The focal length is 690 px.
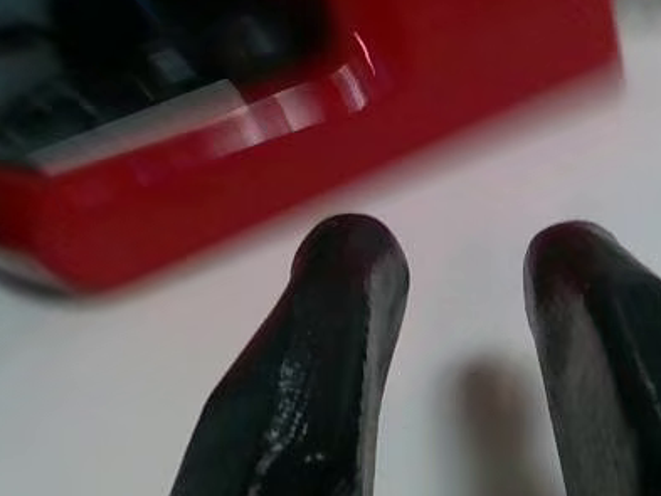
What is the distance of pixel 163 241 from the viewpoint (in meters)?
0.216

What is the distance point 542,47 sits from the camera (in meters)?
0.233

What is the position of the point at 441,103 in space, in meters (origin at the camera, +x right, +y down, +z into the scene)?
(0.038, -0.050, 0.228)

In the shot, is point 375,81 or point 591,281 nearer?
point 591,281

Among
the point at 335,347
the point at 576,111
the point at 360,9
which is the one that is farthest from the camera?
the point at 576,111

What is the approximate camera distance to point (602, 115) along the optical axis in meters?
0.234

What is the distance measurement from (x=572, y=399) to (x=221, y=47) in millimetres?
185

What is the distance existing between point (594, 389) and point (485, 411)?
0.064m

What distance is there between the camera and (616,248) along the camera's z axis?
0.086 meters

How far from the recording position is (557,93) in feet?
0.799

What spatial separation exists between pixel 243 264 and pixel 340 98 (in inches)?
2.40

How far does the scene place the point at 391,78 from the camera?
8.63 inches

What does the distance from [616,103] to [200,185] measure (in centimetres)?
15.1

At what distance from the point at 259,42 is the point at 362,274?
16.0 cm

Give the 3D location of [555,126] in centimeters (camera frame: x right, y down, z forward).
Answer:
(8.1, -4.4, 23.6)

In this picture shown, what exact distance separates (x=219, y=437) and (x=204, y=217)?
15.7 centimetres

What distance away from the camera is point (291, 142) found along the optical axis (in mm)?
216

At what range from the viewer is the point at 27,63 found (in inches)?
14.55

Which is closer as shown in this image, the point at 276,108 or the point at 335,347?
the point at 335,347

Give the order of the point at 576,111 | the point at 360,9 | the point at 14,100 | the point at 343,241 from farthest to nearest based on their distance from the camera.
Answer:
the point at 14,100, the point at 576,111, the point at 360,9, the point at 343,241

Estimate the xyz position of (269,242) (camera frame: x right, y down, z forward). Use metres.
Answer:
(-0.019, -0.002, 0.224)

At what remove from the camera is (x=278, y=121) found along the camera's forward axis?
21.3 centimetres
